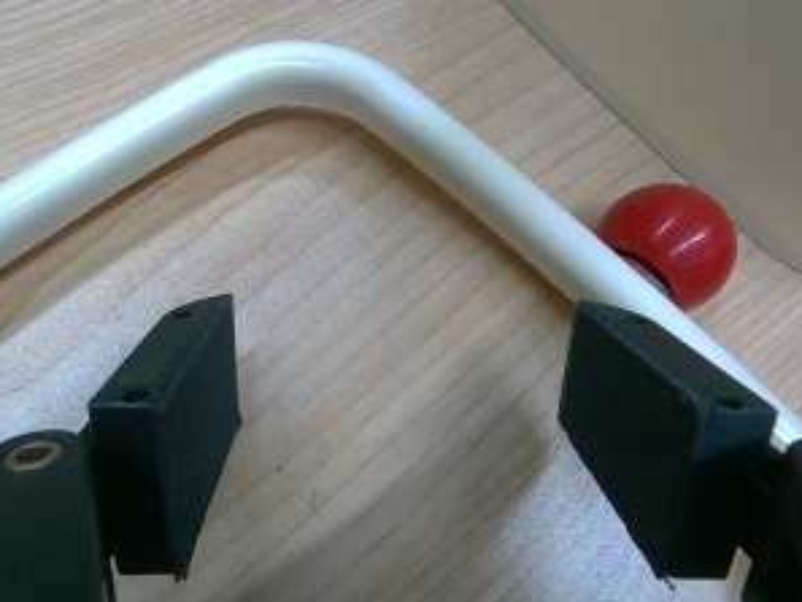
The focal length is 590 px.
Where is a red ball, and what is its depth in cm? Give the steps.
Location: (665, 225)
Endpoints: (630, 195), (726, 279)
Size in the image = sqrt((726 - 630)^2 + (279 - 195)^2) = 128 px
Actual size: about 2.3 cm
Distance from the camera = focal length * actual size / size in the image = 590 * 2.3 / 128 = 10.6 cm
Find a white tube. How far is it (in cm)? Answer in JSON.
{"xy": [306, 74], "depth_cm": 11.4}
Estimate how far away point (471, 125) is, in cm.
13.4
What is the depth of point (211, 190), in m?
0.121
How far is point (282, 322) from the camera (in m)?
0.113
